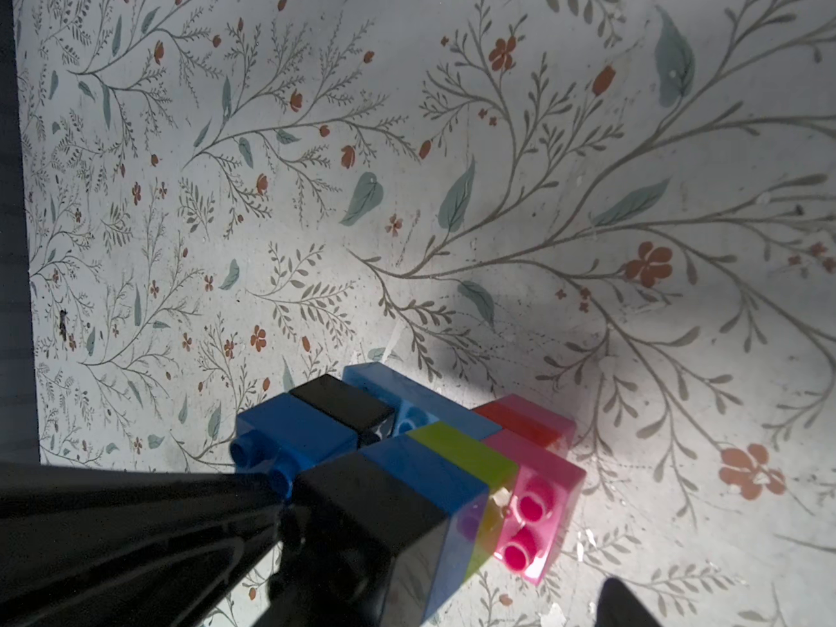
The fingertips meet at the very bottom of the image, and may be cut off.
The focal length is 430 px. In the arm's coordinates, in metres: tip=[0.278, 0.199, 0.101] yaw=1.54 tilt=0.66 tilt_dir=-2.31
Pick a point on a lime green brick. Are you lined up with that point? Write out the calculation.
Lime green brick: at (479, 459)
Where the gripper would land if lowered vertically: (533, 529)
Error right in the picture ≈ -0.013 m
Error up in the picture ≈ 0.021 m
Picture right, in the arm's axes = (cos(yaw), sin(yaw)) = (cos(1.54), sin(1.54)) = (0.031, 1.000)
Picture up, in the arm's axes = (-sin(yaw), cos(yaw)) = (-1.000, 0.031)
Move = error right × picture right + error up × picture up = -0.013 × (0.031, 1.000) + 0.021 × (-1.000, 0.031) = (-0.021, -0.012) m
New position = tip + move = (0.278, 0.199) + (-0.021, -0.012) = (0.257, 0.187) m
Distance to move = √((-0.021)² + (-0.012)²) = 0.024 m
Lined up (within 0.02 m)? 0.024 ≥ 0.02, so no
